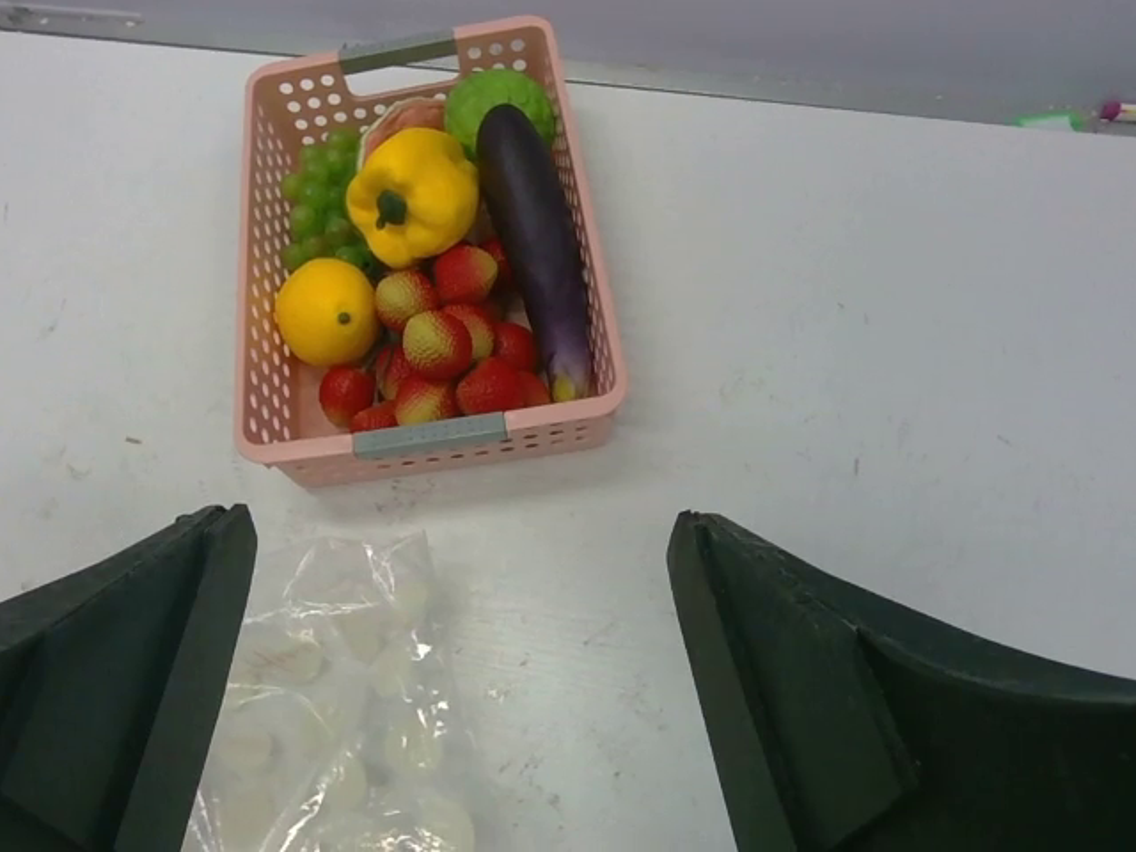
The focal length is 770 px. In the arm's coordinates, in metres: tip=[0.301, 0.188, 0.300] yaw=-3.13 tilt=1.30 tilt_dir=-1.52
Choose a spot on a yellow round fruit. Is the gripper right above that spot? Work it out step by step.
Yellow round fruit: at (325, 300)
Spot straight below the gripper: (543, 684)
Gap right in the picture ≈ -0.115 m
Gap up in the picture ≈ 0.203 m
Picture right, in the arm's axes = (cos(yaw), sin(yaw)) = (cos(-3.13), sin(-3.13)) = (-1.000, -0.012)
Picture up, in the arm's axes = (-sin(yaw), cos(yaw)) = (0.012, -1.000)
Move = gap right * picture right + gap up * picture up = -0.115 * (-1.000, -0.012) + 0.203 * (0.012, -1.000) = (0.117, -0.202) m
Goal = tip + move = (0.301, 0.188) + (0.117, -0.202) = (0.418, -0.014) m
Length of the move = sqrt(0.117^2 + (-0.202)^2) = 0.233 m
Lined up (within 0.02 m)? 0.233 >= 0.02, so no
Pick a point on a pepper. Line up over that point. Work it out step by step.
Pepper: at (414, 187)
Spot straight below the gripper: (543, 684)
Gap right in the picture ≈ -0.058 m
Gap up in the picture ≈ 0.256 m
Picture right, in the arm's axes = (cos(yaw), sin(yaw)) = (cos(-3.13), sin(-3.13)) = (-1.000, -0.012)
Picture up, in the arm's axes = (-sin(yaw), cos(yaw)) = (0.012, -1.000)
Move = gap right * picture right + gap up * picture up = -0.058 * (-1.000, -0.012) + 0.256 * (0.012, -1.000) = (0.061, -0.255) m
Goal = tip + move = (0.301, 0.188) + (0.061, -0.255) = (0.362, -0.067) m
Length of the move = sqrt(0.061^2 + (-0.255)^2) = 0.262 m
Lined up before moving (within 0.02 m)? 0.262 >= 0.02, so no
